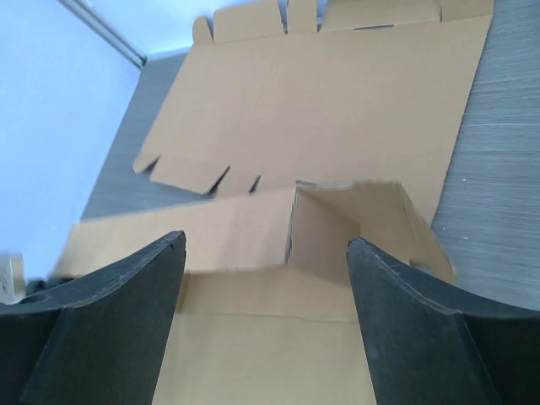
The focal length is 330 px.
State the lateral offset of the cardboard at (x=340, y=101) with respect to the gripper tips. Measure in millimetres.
97 mm to the right.

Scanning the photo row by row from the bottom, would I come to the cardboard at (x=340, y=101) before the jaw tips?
No.

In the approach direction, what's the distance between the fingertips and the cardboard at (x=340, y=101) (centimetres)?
32 cm.

